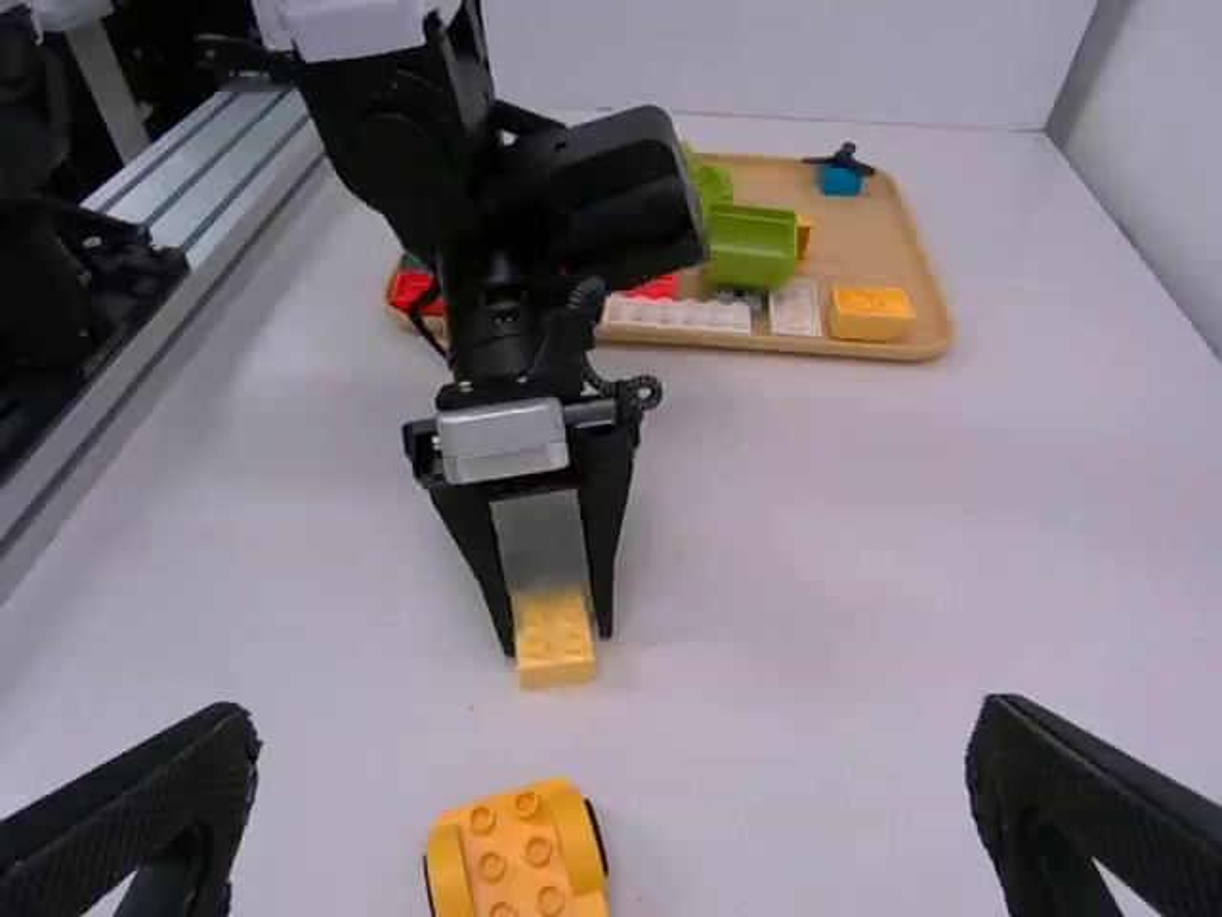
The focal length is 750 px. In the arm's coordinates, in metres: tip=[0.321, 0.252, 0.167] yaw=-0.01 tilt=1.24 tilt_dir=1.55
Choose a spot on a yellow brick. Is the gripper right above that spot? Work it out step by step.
Yellow brick: pixel (871, 314)
Spot straight below the gripper: below the image
Offset right in the image ~ 0.166 m
Offset up in the image ~ 0.363 m
Image right, in the arm's axes = (cos(yaw), sin(yaw)) = (cos(-0.01), sin(-0.01)) = (1.000, -0.010)
Image up, in the arm's axes = (-sin(yaw), cos(yaw)) = (0.010, 1.000)
Move = offset right * image right + offset up * image up = 0.166 * (1.000, -0.010) + 0.363 * (0.010, 1.000) = (0.170, 0.361) m
Goal = tip + move = (0.321, 0.252) + (0.170, 0.361) = (0.491, 0.613) m
Distance to move = sqrt(0.170**2 + 0.361**2) = 0.399 m
Lined up (within 0.02 m)? 0.399 >= 0.02, so no
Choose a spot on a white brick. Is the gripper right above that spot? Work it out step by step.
White brick: pixel (678, 318)
Spot straight below the gripper: below the image
Offset right in the image ~ 0.045 m
Offset up in the image ~ 0.369 m
Image right, in the arm's axes = (cos(yaw), sin(yaw)) = (cos(-0.01), sin(-0.01)) = (1.000, -0.010)
Image up, in the arm's axes = (-sin(yaw), cos(yaw)) = (0.010, 1.000)
Move = offset right * image right + offset up * image up = 0.045 * (1.000, -0.010) + 0.369 * (0.010, 1.000) = (0.049, 0.369) m
Goal = tip + move = (0.321, 0.252) + (0.049, 0.369) = (0.370, 0.621) m
Distance to move = sqrt(0.049**2 + 0.369**2) = 0.372 m
Lined up (within 0.02 m)? 0.372 >= 0.02, so no
